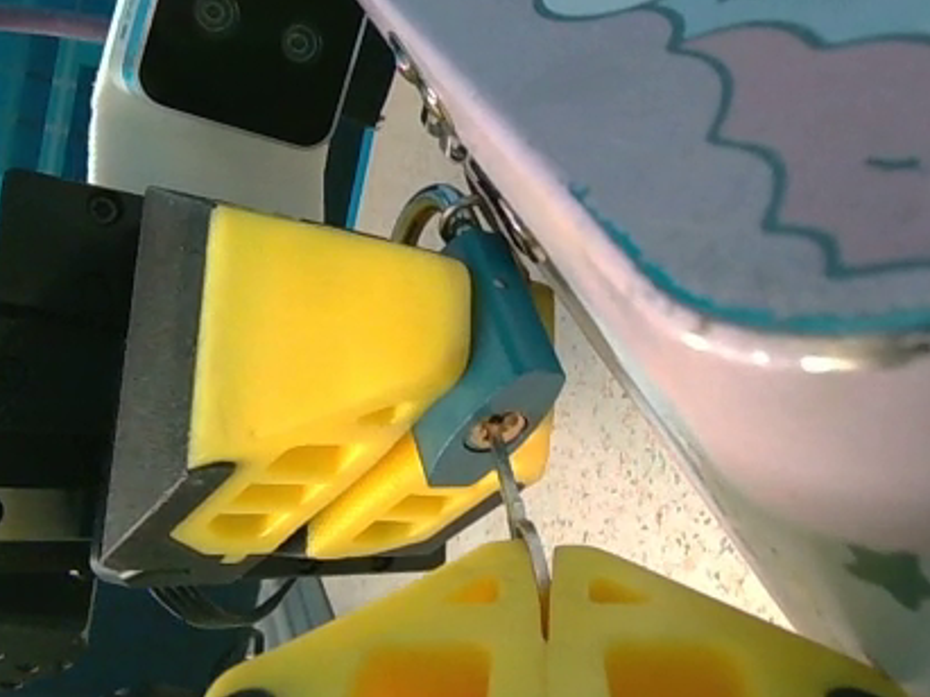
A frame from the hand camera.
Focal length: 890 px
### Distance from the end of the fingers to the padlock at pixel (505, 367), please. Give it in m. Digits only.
0.027

